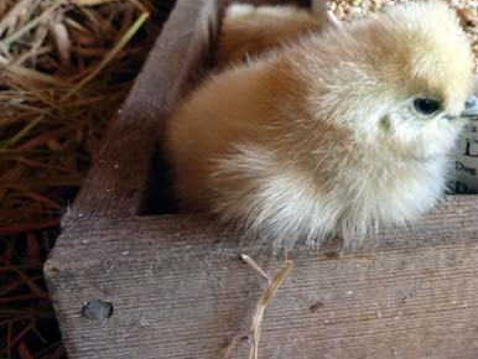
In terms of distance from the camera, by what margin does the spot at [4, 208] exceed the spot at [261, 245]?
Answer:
10.3 cm farther.
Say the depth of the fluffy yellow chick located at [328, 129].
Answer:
About 25.2 cm.
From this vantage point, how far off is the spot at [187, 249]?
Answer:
25.3 cm.
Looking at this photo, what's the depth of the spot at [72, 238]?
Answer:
25.4 cm.
